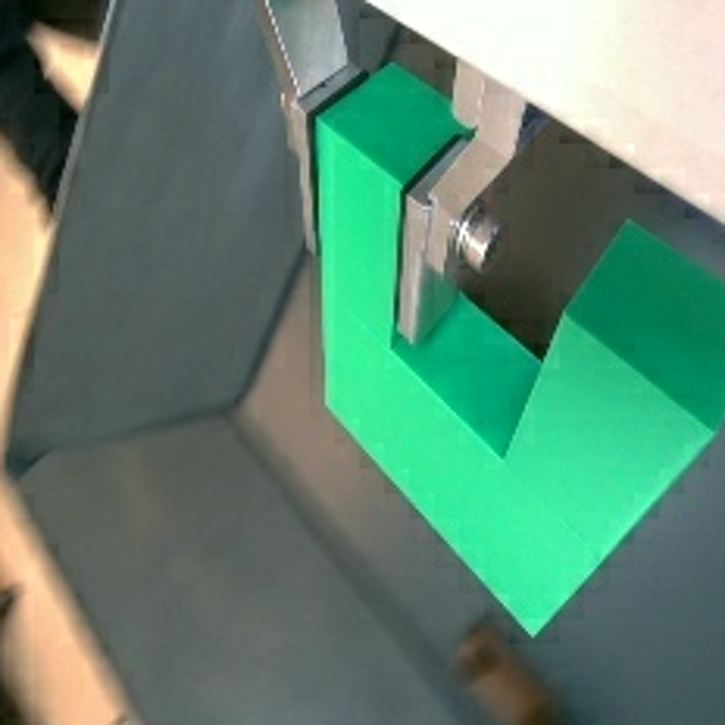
farther item, pixel x=432, y=498 vs pixel x=257, y=189: pixel x=257, y=189
pixel x=339, y=285–pixel x=432, y=498 distance: 0.062 m
extra depth of pixel x=307, y=485 over pixel x=339, y=285: 0.352 m
